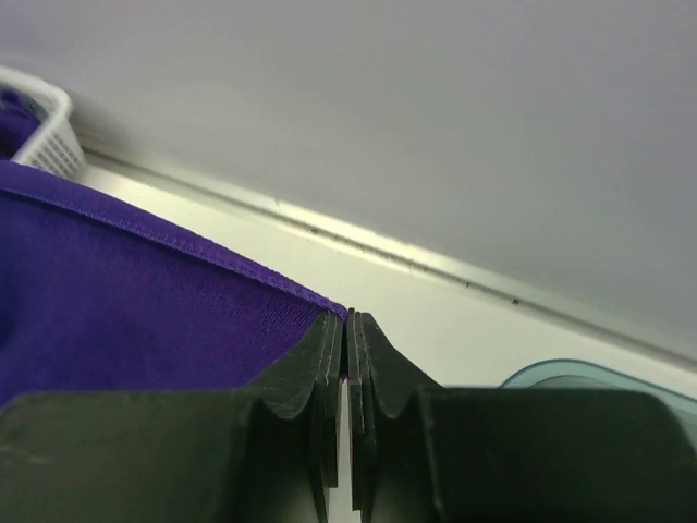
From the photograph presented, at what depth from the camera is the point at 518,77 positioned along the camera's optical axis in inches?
10.69

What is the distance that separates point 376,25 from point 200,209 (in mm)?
362

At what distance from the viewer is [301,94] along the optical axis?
1.207ft

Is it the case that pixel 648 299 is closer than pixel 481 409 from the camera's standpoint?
No

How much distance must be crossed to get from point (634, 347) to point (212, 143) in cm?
52.7

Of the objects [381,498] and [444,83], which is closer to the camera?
[381,498]

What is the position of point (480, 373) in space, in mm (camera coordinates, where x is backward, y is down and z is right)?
(-450, 119, 142)

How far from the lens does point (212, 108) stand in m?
0.45

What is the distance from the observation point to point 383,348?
0.10 meters

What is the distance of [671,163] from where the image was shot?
0.28m

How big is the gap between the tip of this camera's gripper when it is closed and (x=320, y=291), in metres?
0.35

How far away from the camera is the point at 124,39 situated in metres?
0.40

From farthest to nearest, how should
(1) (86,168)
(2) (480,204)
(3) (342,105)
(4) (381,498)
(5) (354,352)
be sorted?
(1) (86,168), (2) (480,204), (3) (342,105), (5) (354,352), (4) (381,498)

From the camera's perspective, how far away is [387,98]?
0.33m

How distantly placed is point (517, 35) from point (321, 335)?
230 mm

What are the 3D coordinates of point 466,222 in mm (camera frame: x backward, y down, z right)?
(-442, -38, 124)

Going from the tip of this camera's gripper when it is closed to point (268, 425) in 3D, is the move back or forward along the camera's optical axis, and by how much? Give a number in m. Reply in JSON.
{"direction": "back", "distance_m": 0.110}

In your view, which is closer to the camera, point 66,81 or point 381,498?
point 381,498

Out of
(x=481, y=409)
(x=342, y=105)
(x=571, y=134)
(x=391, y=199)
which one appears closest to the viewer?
(x=481, y=409)

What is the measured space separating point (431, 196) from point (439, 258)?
4.58 inches

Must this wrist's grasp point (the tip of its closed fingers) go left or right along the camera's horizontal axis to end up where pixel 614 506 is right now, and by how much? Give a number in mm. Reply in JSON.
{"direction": "right", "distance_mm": 20}

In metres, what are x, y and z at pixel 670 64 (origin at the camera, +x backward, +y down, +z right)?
(-0.231, -0.106, 0.176)

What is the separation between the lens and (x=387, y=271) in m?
0.51

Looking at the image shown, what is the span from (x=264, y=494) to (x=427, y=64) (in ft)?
0.98

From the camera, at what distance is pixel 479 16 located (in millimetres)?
248

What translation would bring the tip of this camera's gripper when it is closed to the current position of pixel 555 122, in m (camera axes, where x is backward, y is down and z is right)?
(-0.139, -0.112, 0.145)

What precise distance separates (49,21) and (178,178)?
8.75 inches
